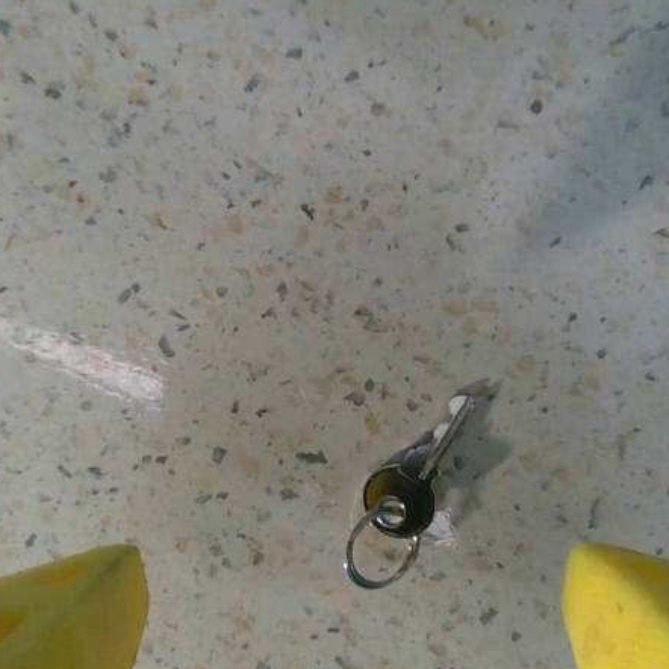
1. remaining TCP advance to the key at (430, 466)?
2.2 cm
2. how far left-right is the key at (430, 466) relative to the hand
right: 1.5 cm
